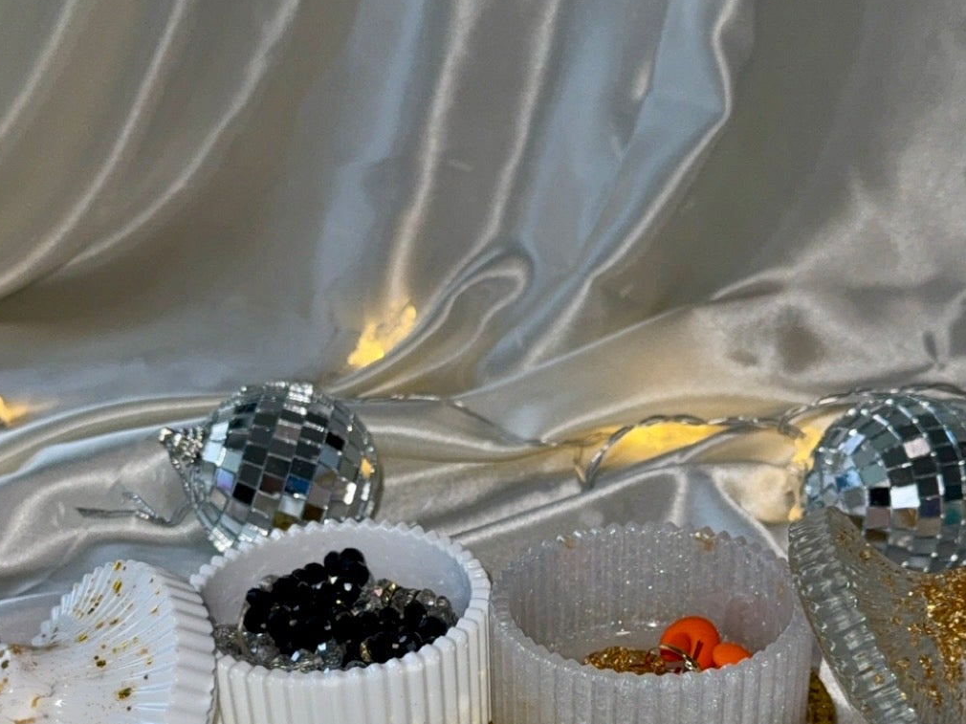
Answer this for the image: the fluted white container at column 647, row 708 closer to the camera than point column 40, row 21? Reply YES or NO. YES
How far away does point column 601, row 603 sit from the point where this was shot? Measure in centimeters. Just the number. 81.3
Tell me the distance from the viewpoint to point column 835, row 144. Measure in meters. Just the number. 1.023
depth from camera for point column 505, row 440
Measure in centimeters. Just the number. 99.4
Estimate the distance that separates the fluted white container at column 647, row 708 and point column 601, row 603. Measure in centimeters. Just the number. 7.8
